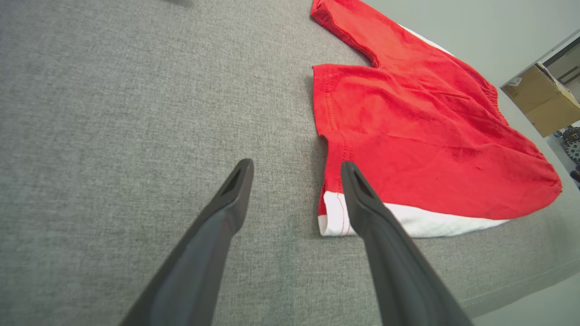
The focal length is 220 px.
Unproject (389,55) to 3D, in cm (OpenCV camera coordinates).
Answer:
(11.8, -12.0, 26.3)

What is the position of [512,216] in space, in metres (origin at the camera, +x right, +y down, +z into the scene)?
(0.221, 0.060, 0.212)

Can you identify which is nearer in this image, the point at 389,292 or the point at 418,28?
the point at 389,292

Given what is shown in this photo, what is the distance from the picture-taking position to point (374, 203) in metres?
0.082

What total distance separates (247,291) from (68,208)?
89mm

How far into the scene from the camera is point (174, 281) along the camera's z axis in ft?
0.187

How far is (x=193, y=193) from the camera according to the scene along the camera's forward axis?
4.54 inches

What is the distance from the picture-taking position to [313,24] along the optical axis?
24.5cm

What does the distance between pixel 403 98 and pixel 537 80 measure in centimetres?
120.0

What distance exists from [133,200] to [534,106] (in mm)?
1396

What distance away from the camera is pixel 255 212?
12.4cm

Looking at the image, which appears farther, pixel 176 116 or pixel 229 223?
pixel 176 116

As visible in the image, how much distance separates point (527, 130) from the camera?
1.452 ft

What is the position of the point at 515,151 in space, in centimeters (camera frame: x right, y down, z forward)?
(24.1, -0.5, 22.9)

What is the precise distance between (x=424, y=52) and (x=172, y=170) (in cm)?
32.7

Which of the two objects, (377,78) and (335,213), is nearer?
(335,213)

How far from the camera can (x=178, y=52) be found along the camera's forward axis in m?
0.148

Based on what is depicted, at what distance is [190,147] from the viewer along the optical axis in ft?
0.405

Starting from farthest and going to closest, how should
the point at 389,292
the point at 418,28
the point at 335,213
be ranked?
1. the point at 418,28
2. the point at 335,213
3. the point at 389,292

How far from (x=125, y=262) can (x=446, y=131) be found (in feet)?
0.848

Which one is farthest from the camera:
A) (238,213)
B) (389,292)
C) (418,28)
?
(418,28)

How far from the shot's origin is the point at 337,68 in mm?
181

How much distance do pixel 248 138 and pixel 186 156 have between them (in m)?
0.037
